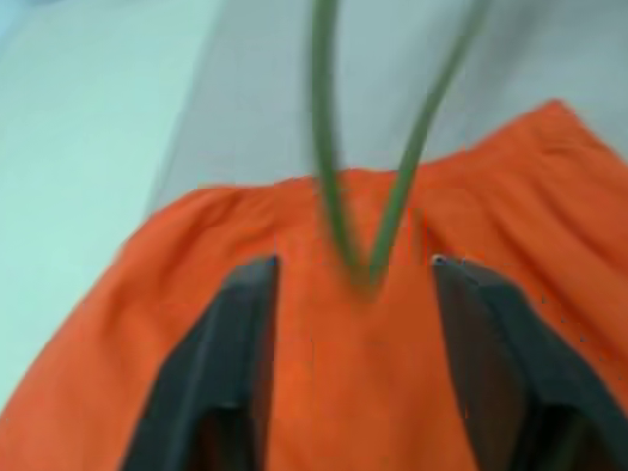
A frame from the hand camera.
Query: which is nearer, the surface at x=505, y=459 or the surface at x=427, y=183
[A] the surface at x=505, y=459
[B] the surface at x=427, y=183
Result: A
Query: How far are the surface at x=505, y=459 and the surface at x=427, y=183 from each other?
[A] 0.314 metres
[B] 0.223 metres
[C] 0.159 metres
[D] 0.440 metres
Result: B
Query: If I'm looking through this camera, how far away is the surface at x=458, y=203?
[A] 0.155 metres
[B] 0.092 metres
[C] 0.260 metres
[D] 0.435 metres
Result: C
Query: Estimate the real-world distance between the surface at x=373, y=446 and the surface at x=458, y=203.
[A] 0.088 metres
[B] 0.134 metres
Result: B
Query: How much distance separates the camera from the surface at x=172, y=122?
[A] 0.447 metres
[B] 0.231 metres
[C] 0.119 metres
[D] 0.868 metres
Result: A
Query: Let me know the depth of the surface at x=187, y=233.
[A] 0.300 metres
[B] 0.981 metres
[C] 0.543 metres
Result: A
